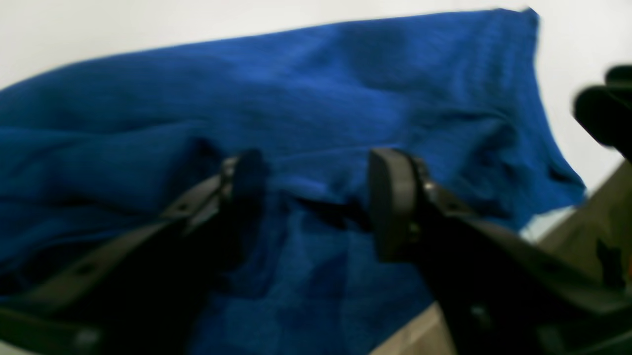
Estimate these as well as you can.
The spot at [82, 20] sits 12.3 cm from the camera.
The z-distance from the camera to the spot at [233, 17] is 14.7 cm.
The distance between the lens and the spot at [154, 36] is 13.4 cm.
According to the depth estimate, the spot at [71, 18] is 12.2 cm from the camera.
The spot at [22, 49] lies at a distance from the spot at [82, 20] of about 2.8 cm.
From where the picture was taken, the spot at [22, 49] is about 11.6 cm away.
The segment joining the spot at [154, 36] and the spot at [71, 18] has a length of 3.5 cm.
